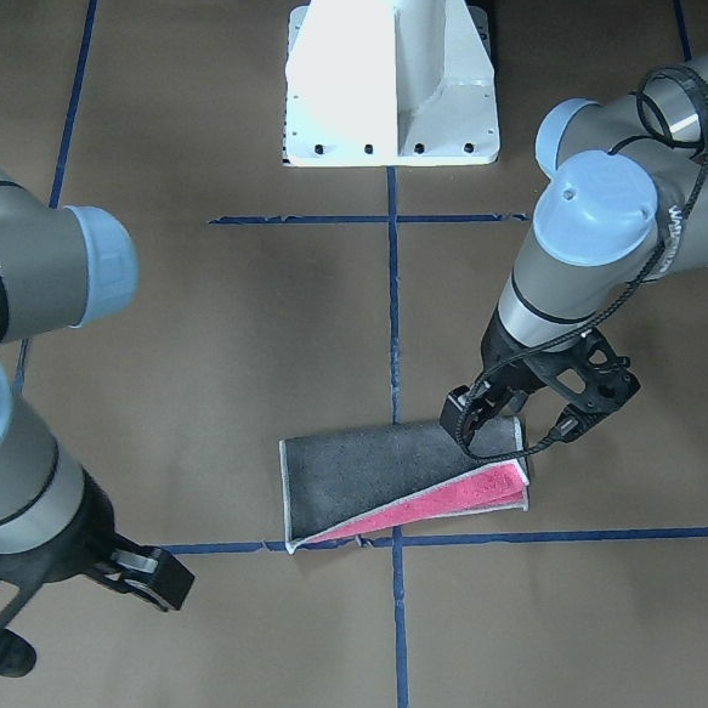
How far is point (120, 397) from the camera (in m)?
0.89
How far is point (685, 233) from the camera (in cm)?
60.1
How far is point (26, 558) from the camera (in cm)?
50.3
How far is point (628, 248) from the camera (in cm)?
58.8
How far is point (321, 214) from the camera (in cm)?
99.1
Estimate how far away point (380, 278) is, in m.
0.96
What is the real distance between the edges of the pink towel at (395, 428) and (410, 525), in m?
0.11
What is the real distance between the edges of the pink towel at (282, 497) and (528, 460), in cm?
25.2
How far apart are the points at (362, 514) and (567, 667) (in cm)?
24.5
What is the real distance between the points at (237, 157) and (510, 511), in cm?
55.4
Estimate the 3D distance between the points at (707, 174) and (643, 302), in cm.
36.1
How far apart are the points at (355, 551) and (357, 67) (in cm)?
57.4
